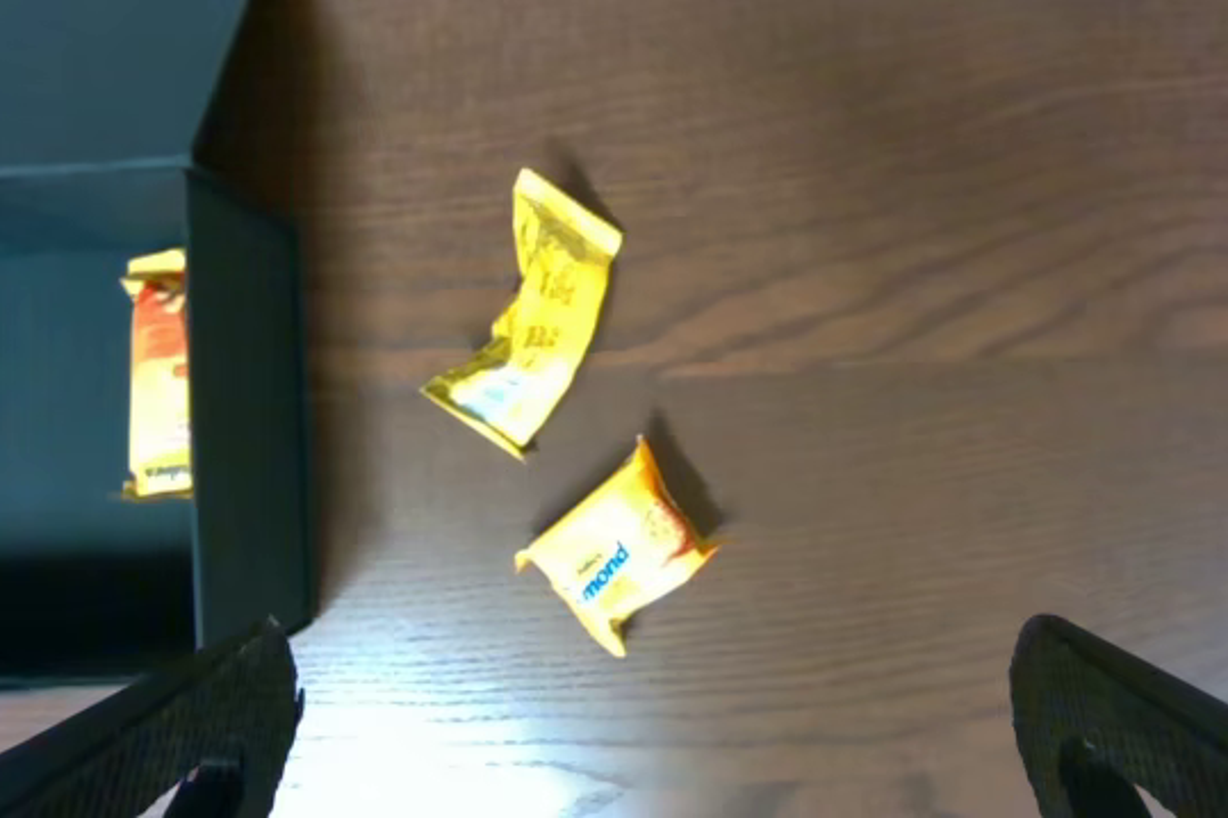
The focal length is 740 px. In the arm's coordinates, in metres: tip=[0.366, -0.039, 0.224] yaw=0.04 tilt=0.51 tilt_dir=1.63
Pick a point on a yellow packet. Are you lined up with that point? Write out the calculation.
Yellow packet: pixel (500, 393)
Going straight down, the gripper lands at: (648, 530)
Gap right in the picture: about -0.061 m
Gap up in the picture: about 0.054 m
Picture right, in the arm's axes = (cos(yaw), sin(yaw)) = (cos(0.04), sin(0.04)) = (0.999, 0.040)
Picture up, in the arm's axes = (-sin(yaw), cos(yaw)) = (-0.040, 0.999)
Move = gap right * picture right + gap up * picture up = -0.061 * (0.999, 0.040) + 0.054 * (-0.040, 0.999) = (-0.063, 0.052) m
Goal = tip + move = (0.366, -0.039) + (-0.063, 0.052) = (0.303, 0.013) m
Length of the move = sqrt((-0.063)^2 + 0.052^2) = 0.082 m
Lined up (within 0.02 m)? 0.082 >= 0.02, so no
